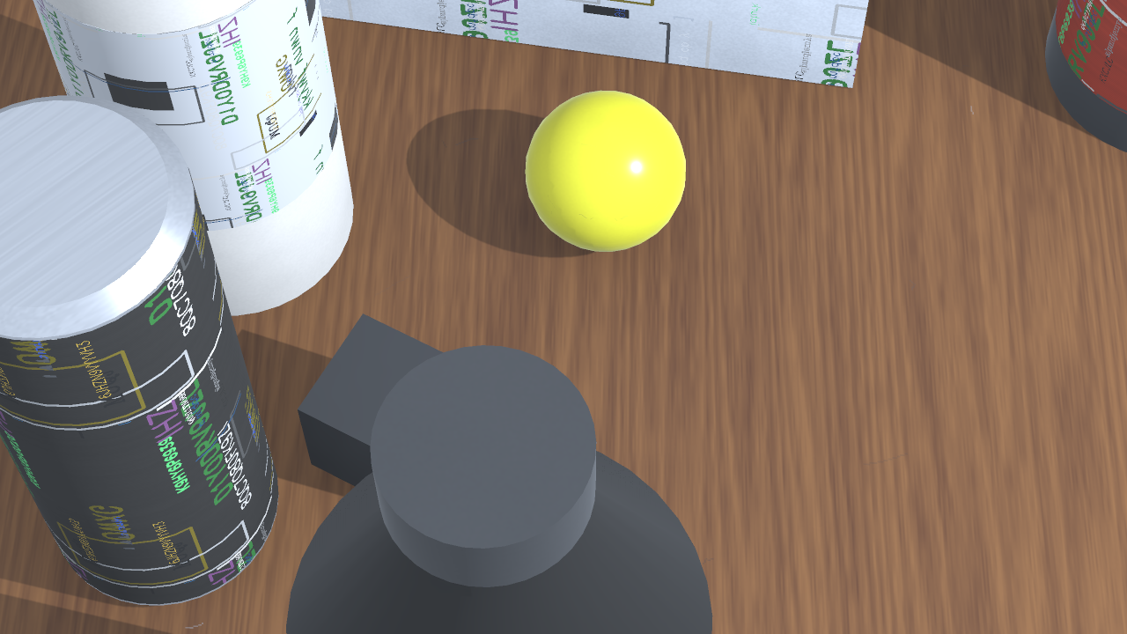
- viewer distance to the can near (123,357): 39.5 cm
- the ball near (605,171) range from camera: 51.0 cm
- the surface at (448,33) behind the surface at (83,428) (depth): 16.3 cm
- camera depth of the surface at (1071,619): 49.1 cm
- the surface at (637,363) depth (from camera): 52.6 cm
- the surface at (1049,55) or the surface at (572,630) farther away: the surface at (1049,55)
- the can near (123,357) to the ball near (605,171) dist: 15.3 cm
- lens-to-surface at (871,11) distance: 57.9 cm
